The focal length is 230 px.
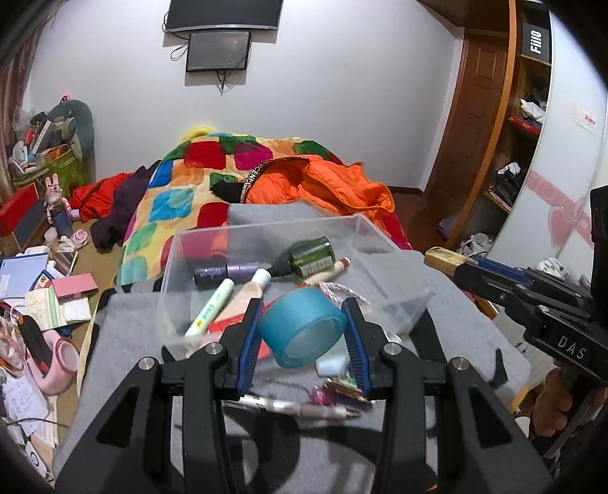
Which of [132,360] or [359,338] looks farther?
[132,360]

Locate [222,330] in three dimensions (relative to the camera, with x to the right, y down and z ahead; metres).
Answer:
(-0.082, 0.085, 0.213)

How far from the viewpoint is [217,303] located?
243mm

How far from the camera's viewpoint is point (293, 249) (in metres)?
0.301

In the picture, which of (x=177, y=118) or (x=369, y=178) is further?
(x=369, y=178)

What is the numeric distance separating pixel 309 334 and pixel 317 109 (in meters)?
1.808

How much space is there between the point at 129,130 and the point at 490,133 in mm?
2833

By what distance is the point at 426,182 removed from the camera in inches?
89.53

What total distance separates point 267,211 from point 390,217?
0.522 meters

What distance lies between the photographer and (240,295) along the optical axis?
0.264 meters

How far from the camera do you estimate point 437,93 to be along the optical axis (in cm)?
164.1

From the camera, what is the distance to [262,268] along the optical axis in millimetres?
307

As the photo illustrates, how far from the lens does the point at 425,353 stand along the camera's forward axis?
22.5 centimetres

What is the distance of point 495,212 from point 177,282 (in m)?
1.795

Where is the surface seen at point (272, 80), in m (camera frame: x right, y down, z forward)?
(-0.221, -1.141, 1.312)

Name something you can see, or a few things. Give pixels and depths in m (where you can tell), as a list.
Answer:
- green bottle [310, 254]: 0.296 m
- blue tape roll [301, 328]: 0.092 m
- clear box [395, 293]

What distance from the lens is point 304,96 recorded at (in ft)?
4.791

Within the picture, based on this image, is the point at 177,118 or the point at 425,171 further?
the point at 425,171
